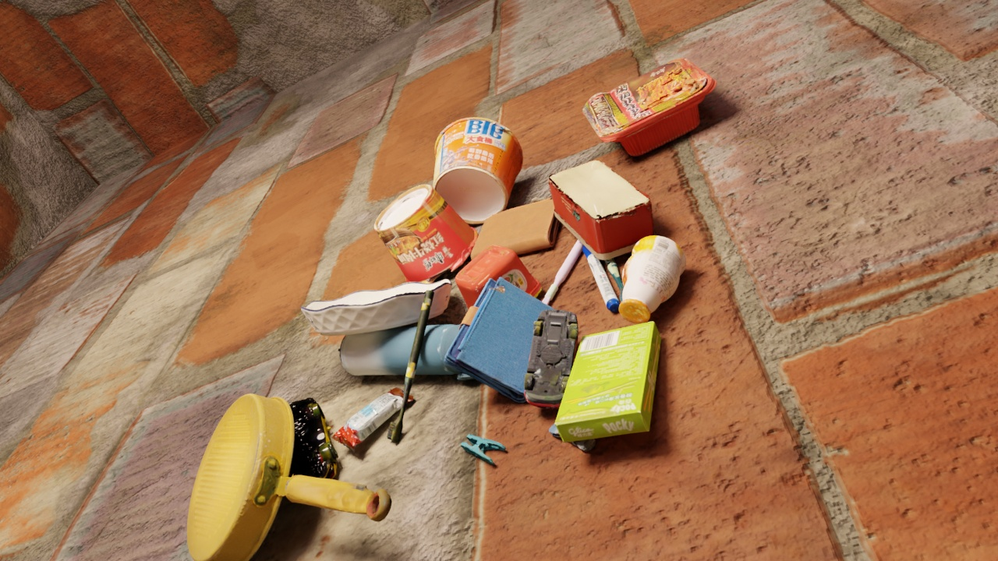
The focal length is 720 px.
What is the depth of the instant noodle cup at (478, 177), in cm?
116.4
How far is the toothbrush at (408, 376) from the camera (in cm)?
85.9
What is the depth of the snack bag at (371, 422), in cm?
87.3
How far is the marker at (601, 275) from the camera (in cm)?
89.5
